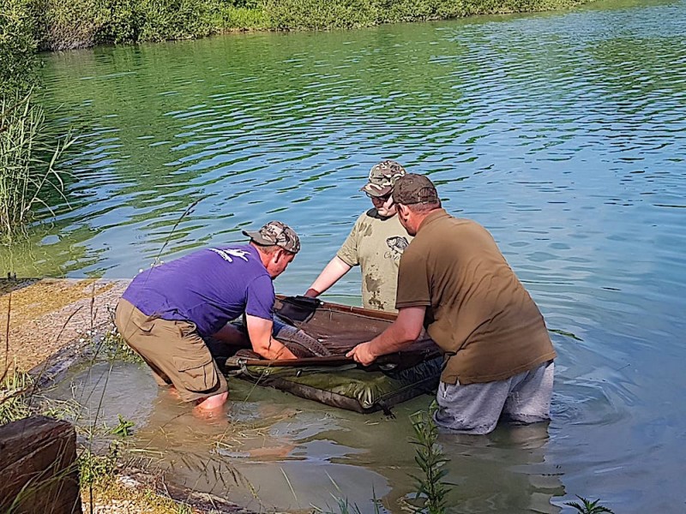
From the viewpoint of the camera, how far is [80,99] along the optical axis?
2712cm

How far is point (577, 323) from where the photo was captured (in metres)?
8.09

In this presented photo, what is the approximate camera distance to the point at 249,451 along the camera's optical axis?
5.61m

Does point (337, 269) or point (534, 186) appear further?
point (534, 186)

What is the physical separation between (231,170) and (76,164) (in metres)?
3.81

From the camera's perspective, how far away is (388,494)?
16.3 feet

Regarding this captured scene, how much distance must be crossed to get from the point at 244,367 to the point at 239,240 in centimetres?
538

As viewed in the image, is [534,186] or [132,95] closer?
[534,186]

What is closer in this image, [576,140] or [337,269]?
[337,269]

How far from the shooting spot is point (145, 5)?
53.3 metres

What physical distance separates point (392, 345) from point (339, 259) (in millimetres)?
2186

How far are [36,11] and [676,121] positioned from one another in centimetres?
4091

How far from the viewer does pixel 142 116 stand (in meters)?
23.1

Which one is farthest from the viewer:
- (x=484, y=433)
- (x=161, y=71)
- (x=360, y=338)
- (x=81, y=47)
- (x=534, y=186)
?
(x=81, y=47)

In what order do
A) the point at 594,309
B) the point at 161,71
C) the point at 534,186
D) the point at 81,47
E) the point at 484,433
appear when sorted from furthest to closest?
the point at 81,47, the point at 161,71, the point at 534,186, the point at 594,309, the point at 484,433

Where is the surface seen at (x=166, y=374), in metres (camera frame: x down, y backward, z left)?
(0.88, -6.07, 1.31)

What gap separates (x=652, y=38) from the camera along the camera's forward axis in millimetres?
32094

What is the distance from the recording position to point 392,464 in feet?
17.6

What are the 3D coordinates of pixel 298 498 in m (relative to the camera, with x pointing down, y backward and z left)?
(1.45, -4.89, 0.27)

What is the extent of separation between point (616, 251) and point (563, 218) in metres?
1.56

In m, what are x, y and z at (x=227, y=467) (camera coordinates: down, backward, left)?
(1.22, -4.73, 0.67)

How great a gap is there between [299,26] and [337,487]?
5159cm

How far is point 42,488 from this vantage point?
2764 mm
